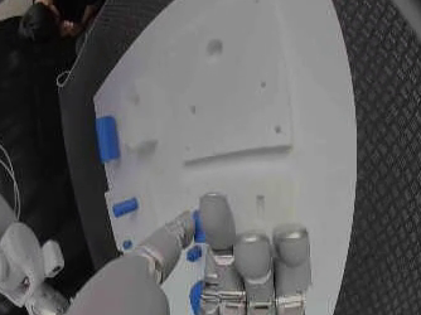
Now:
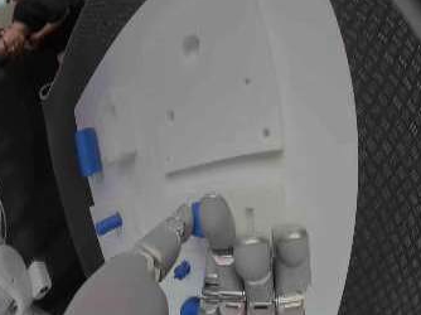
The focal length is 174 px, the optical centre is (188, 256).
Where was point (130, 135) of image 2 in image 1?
[151, 125]
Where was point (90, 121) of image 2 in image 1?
[110, 109]
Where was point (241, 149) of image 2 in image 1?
[255, 143]
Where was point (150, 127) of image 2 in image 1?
[171, 119]
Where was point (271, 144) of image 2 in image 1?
[282, 140]
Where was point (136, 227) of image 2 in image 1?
[152, 211]
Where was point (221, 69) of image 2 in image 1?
[239, 72]
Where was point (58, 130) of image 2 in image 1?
[75, 117]
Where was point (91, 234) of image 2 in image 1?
[104, 220]
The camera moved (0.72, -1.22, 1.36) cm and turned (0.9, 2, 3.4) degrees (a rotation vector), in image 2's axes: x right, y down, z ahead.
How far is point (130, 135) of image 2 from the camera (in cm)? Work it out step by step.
In image 1: (151, 125)
Lens distortion: too large to triangulate
Depth ≈ 17.4 cm
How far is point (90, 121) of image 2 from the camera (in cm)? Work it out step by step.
In image 1: (110, 109)
Lens distortion: too large to triangulate
Depth ≈ 22.7 cm
